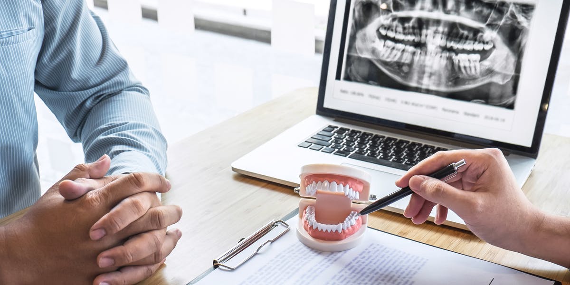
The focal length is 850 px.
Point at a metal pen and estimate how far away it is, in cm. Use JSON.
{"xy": [407, 191], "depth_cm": 98.1}
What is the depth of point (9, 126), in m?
1.178
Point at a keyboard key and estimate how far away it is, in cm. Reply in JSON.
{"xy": [379, 161], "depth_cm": 119.1}
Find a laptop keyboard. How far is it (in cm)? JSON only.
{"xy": [369, 147], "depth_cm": 124.3}
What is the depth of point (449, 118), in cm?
127.6
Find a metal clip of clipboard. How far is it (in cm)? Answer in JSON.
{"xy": [248, 243], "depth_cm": 98.1}
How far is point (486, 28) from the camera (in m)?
1.236
